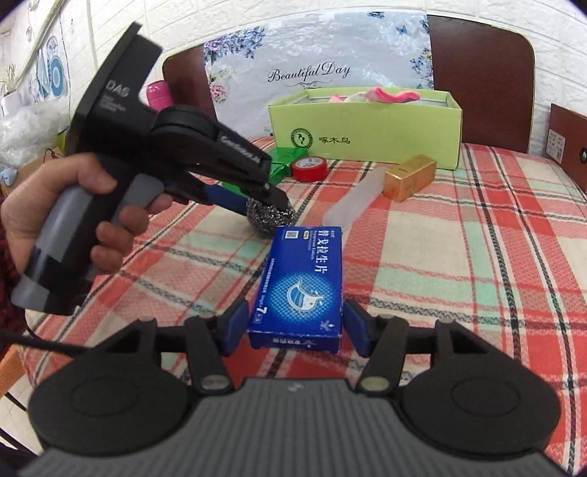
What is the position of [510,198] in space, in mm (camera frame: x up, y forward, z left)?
(48, 253, -264)

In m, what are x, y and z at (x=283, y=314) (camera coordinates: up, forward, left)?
(-0.037, 0.128, 0.005)

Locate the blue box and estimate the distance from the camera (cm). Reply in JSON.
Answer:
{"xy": [305, 286], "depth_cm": 14.0}

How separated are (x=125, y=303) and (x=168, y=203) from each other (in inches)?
4.40

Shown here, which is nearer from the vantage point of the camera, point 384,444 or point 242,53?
point 384,444

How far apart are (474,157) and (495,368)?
407 mm

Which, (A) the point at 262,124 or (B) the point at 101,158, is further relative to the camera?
(A) the point at 262,124

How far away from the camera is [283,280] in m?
0.145

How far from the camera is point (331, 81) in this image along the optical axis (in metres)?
0.455

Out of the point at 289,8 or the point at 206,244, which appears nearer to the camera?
the point at 206,244

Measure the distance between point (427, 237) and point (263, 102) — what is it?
463 mm

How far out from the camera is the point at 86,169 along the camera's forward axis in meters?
0.113

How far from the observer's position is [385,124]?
325 millimetres

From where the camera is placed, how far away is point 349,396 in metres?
0.053

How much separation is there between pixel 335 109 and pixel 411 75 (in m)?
0.198

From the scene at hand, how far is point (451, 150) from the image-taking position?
30.6 cm

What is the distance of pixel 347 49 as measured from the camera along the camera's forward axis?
0.407m

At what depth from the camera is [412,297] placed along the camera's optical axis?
179 millimetres
